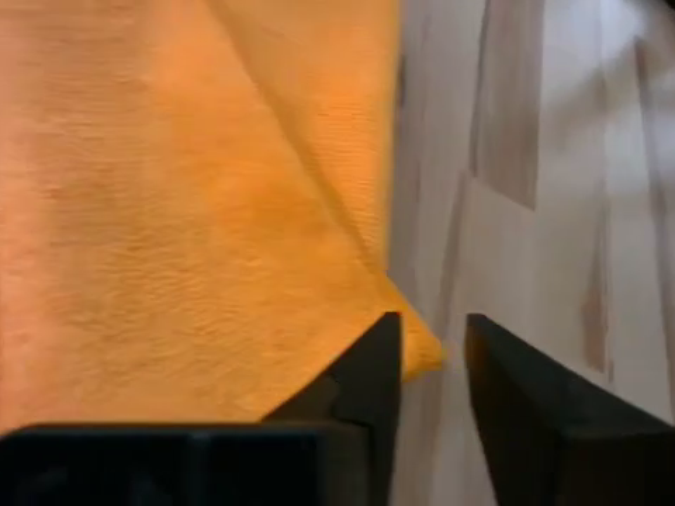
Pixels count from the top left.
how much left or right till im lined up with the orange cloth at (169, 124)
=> Left 3.1 in.
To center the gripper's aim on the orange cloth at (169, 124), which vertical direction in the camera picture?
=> Up.
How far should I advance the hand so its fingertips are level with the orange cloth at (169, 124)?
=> 1.8 in.
